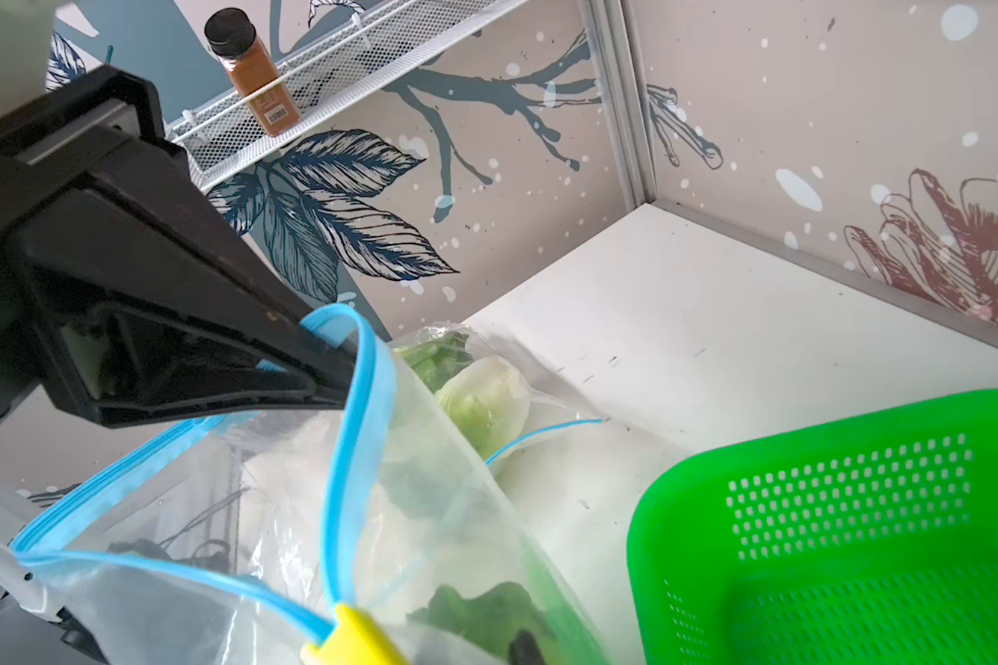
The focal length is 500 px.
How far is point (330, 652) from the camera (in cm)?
7.6
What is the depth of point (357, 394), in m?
0.114
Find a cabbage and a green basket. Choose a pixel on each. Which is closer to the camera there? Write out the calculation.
Cabbage: pixel (481, 397), depth ≈ 48.7 cm
Green basket: pixel (910, 580), depth ≈ 31.9 cm
Compare the depths: 31.9 < 48.7
Closer to the camera: green basket
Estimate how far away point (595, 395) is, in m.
0.543
